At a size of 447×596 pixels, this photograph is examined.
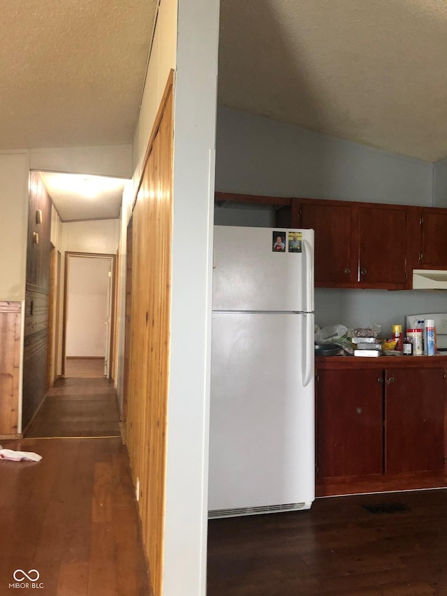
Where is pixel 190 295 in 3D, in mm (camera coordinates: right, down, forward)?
(-123, -8, 1777)

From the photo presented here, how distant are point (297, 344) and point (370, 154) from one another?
2.02 m

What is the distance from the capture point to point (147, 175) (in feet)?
9.07

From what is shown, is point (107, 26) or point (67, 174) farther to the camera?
point (67, 174)

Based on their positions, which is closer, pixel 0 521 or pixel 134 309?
pixel 0 521

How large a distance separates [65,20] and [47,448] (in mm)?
3004

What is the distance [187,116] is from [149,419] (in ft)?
4.53

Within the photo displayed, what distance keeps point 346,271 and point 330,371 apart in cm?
80

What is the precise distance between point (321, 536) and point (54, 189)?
4650 millimetres

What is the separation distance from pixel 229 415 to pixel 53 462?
1569 mm

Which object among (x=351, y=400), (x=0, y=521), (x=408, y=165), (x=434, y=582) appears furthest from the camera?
(x=408, y=165)

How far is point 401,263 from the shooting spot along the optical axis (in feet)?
11.8

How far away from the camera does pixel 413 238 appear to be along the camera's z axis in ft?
11.9

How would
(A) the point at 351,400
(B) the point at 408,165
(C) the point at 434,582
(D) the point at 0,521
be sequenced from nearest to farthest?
(C) the point at 434,582 → (D) the point at 0,521 → (A) the point at 351,400 → (B) the point at 408,165

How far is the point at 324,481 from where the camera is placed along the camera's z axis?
3051mm

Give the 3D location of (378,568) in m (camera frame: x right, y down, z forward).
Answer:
(0.71, 1.25, 2.22)

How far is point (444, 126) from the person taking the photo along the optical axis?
11.5 feet

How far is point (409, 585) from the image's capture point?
6.86 ft

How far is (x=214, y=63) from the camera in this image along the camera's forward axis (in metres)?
1.82

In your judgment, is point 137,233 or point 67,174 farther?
point 67,174

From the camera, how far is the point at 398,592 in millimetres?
2031

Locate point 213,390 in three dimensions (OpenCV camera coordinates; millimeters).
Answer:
(-57, 520, 2711)

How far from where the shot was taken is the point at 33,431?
14.2ft
